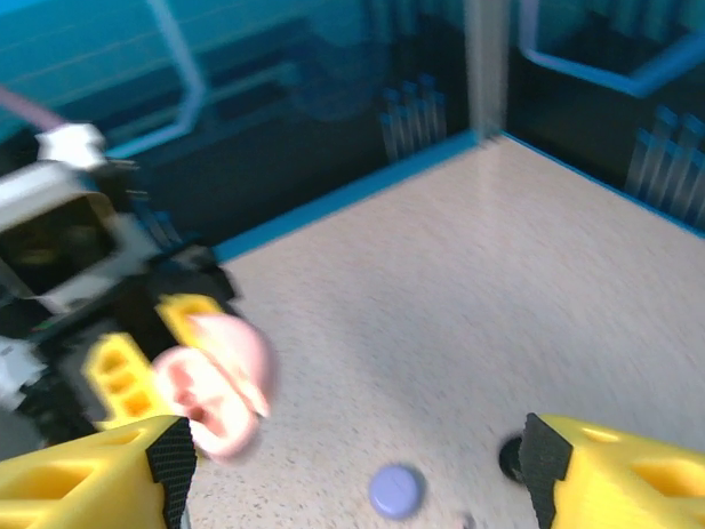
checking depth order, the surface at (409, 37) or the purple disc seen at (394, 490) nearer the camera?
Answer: purple disc seen at (394, 490)
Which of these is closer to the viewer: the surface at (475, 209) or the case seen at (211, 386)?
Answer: case seen at (211, 386)
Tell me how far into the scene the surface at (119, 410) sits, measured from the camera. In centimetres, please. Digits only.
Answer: 16.7
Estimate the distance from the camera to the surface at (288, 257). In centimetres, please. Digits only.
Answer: 72.7
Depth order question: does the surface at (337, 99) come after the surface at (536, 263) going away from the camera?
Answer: yes
